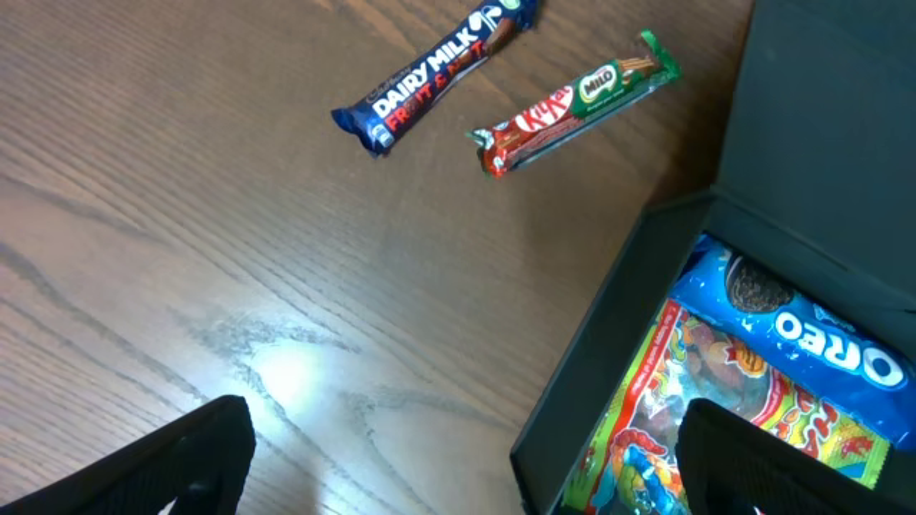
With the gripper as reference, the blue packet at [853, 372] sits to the right.
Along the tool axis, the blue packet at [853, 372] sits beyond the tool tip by 13.4 centimeters.
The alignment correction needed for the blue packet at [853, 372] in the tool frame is 22.1 centimeters to the right and 9.9 centimeters down.
